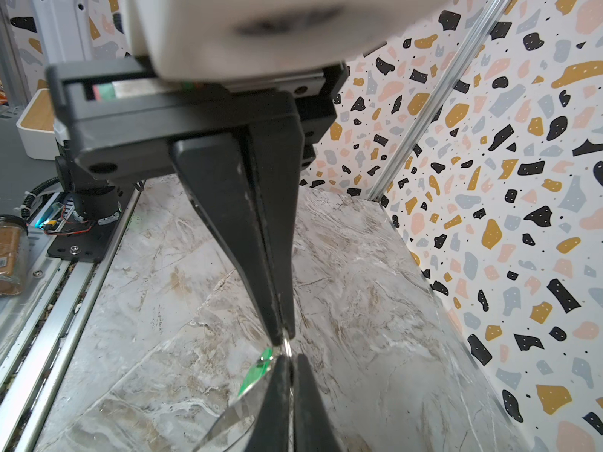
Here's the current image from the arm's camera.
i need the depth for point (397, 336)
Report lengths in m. approx. 0.526 meters
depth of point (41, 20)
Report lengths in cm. approx. 26.6 centimeters
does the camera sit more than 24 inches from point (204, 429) no
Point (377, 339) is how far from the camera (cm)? approx. 50.0 centimeters
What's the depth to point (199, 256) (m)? approx. 0.473 meters
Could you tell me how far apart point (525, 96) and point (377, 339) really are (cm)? approx. 58.7 centimeters
